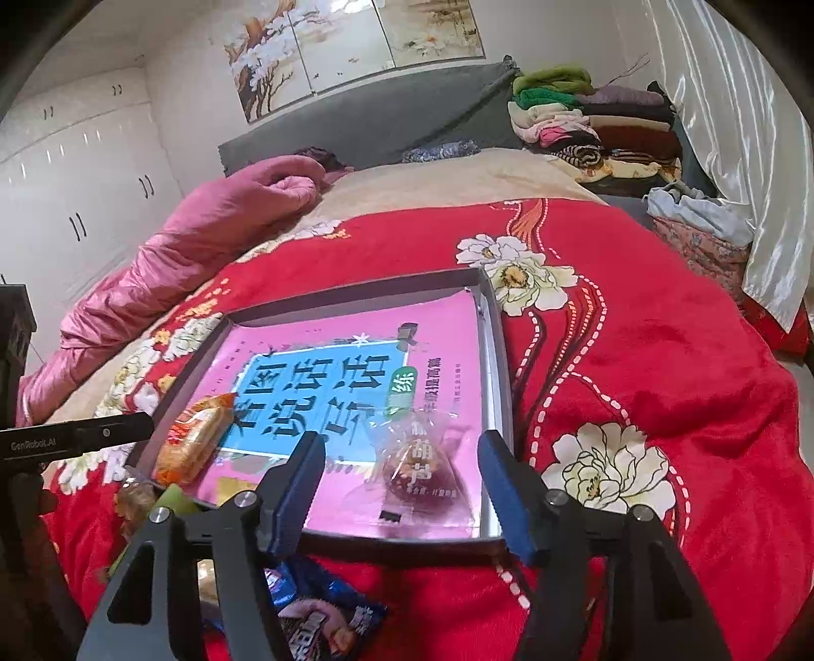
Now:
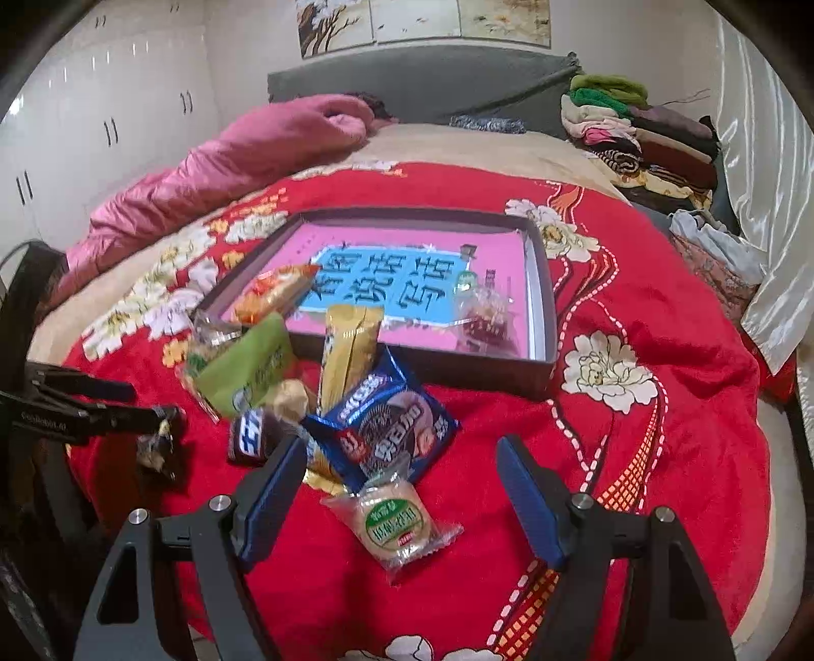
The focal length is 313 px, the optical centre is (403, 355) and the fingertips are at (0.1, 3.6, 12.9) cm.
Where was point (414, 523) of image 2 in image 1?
out of view
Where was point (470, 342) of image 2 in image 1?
[387, 514]
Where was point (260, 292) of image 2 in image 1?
[175, 441]
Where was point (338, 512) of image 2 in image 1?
out of view
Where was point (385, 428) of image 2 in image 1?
[287, 635]
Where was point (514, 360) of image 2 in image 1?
[443, 541]
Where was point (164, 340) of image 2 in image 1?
[114, 486]
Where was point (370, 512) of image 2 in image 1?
out of view
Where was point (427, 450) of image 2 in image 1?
[348, 645]
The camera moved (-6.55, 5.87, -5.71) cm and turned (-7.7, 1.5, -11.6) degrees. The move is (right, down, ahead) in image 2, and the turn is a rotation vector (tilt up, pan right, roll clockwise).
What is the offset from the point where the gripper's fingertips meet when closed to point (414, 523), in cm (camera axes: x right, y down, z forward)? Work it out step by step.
Same point in image 1: out of view, so can't triangulate
Estimated depth ≈ 12.8 cm
Right of the camera ≈ 0.5 cm
Down from the camera ≈ 7.6 cm
From the fingertips = (right, down, depth) - fingertips = (0.5, 7.6, 12.8) - (0.1, 3.6, 12.9) = (0.4, 4.0, -0.1) cm
Between the fingers? no
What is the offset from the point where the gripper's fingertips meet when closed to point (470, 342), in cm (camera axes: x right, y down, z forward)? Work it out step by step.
Same point in image 1: (387, 514)
Lens distortion: small
With the camera's turn undone = (387, 514) rotated by (7.7, -1.5, 11.6) degrees = (354, 458)
Parallax in x = 354 - 470 = -116 px
Pixels from centre = 354 - 403 = -49 px
Depth = (focal length * move right - pixels from centre * move ahead) / parallax = (313 * (-6.55) - (-49) * (-5.71)) / (-116) = (-2050.15 - 279.79) / (-116) = -2329.94 / (-116) = 20.1 cm
Right of the camera = (x - centre x) * depth / focal length = (470 - 403) * 20.1 / 313 = 4.3 cm
Down from the camera = (y - centre y) * depth / focal length = (342 - 355) * 20.1 / 313 = -0.8 cm
From the fingertips = (right, down, depth) - fingertips = (4.3, -0.8, 20.1) - (0.1, 3.6, 12.9) = (4.2, -4.4, 7.2) cm
Between the fingers? no
